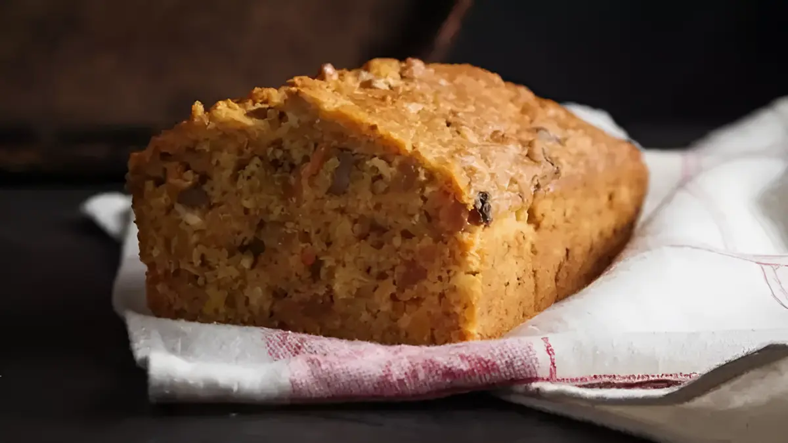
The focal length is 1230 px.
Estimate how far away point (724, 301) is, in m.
0.397
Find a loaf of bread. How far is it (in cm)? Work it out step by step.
Pixel: (379, 205)
Edges: (135, 216), (643, 193)
Span in pixels = √((643 - 135)² + (216 - 193)²) = 509 px
Actual span ≈ 16.0 cm
Depth = focal length × actual span / span in pixels = 1230 × 16.0 / 509 = 38.7 cm
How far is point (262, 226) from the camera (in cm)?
39.0
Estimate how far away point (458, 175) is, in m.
0.360
